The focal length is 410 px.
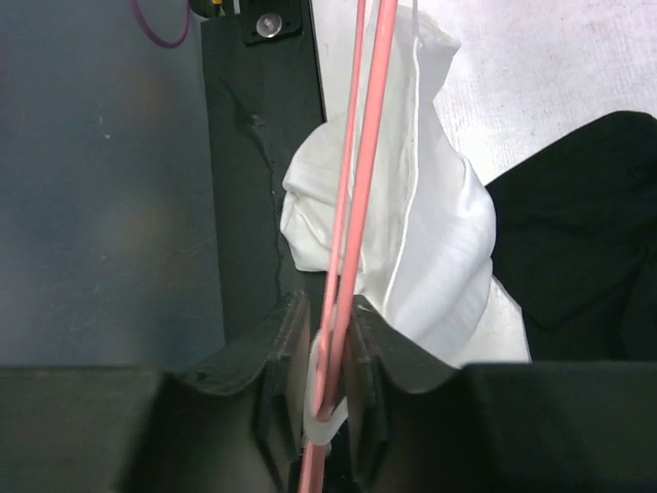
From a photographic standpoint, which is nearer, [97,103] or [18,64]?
[97,103]

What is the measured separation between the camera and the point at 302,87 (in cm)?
43.8

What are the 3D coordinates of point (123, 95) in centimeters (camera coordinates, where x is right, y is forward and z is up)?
(-24.9, 49.2, 18.5)

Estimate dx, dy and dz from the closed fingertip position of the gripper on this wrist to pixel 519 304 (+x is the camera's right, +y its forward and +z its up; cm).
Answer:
(17.1, 20.1, -3.3)

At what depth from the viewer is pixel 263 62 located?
1.483 feet

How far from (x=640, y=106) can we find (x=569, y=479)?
1.471 ft

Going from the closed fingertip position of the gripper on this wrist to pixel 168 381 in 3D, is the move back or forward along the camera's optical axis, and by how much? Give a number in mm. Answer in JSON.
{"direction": "back", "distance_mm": 117}

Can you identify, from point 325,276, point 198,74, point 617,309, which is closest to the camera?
point 617,309

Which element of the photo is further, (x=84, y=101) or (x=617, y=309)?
(x=84, y=101)

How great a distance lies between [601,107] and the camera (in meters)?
0.367

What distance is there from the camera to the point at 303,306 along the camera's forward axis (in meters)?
0.123

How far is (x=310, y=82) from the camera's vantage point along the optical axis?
437mm

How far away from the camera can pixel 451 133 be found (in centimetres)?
39.4

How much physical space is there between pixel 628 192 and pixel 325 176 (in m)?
0.262

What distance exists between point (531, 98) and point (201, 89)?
1.158 feet

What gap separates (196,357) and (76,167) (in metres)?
0.283

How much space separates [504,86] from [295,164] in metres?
0.217

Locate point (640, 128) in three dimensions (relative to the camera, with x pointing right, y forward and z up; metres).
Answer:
(0.273, 0.347, 0.101)

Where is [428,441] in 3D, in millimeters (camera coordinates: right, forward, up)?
(9, 37, -18)

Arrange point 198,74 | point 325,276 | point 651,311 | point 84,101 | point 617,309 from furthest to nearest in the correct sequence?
point 84,101 > point 198,74 > point 325,276 > point 617,309 > point 651,311

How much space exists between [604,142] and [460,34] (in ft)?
0.566

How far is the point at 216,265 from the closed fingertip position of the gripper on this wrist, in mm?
306

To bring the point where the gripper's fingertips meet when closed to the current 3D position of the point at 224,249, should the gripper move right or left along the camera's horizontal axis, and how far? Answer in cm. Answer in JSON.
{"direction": "left", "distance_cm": 10.6}

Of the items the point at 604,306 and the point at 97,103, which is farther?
the point at 97,103

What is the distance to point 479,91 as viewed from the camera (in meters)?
0.393

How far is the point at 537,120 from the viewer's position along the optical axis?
37.8 cm

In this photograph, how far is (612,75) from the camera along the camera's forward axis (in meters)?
0.368
